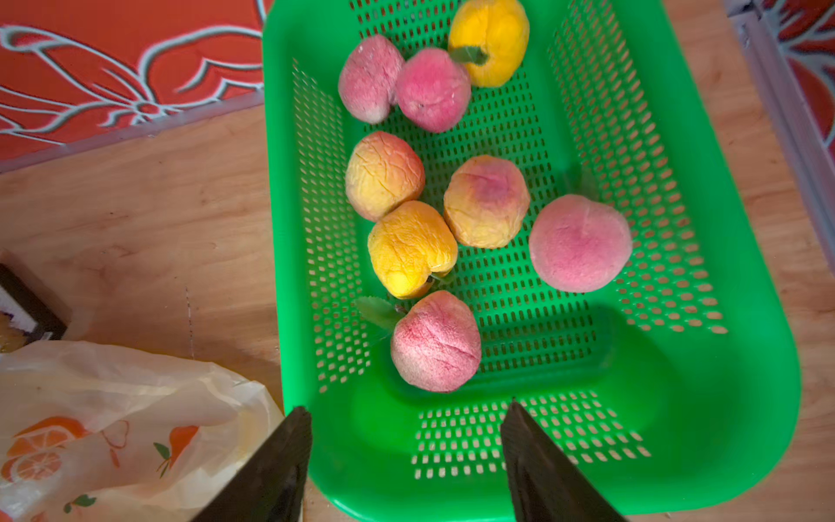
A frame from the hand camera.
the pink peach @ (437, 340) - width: 0.064 meters
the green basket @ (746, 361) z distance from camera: 0.148 meters
